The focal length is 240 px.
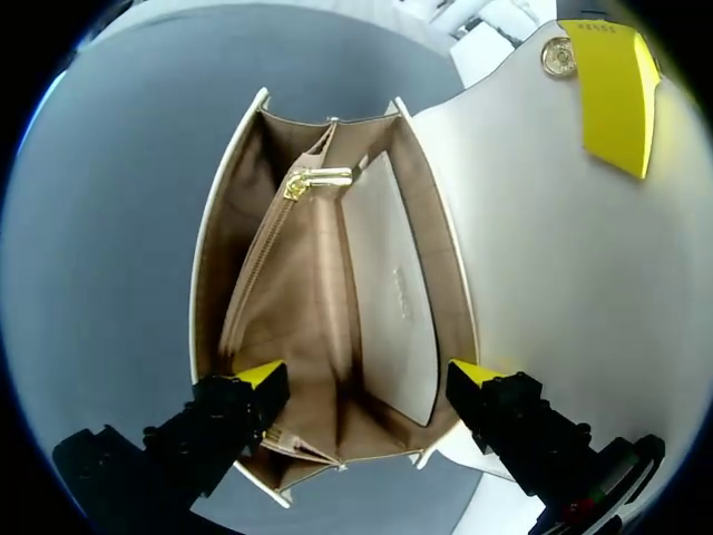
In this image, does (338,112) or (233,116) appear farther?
(338,112)

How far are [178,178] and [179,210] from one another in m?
0.03

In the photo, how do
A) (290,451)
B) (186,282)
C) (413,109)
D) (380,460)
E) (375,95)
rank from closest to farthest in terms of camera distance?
(290,451), (186,282), (380,460), (375,95), (413,109)

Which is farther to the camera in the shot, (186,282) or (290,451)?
(186,282)

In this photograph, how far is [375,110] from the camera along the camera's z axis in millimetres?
238

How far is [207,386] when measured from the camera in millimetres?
63

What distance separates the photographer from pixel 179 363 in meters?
0.14

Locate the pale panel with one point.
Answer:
[391, 300]

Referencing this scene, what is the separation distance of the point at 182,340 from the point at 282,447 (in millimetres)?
127

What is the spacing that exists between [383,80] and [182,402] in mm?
441

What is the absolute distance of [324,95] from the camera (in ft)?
0.69

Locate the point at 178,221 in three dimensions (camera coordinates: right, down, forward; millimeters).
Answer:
(-156, -46, 145)

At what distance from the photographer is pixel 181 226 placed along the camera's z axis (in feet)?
0.48

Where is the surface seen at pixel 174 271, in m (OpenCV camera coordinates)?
(-0.154, -0.005, 0.142)

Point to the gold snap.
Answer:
(559, 58)

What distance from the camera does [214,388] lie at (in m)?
0.06

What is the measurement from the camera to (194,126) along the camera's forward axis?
5.80 inches

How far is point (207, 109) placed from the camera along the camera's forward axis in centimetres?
15.2

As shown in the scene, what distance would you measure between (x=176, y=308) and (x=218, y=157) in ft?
0.44
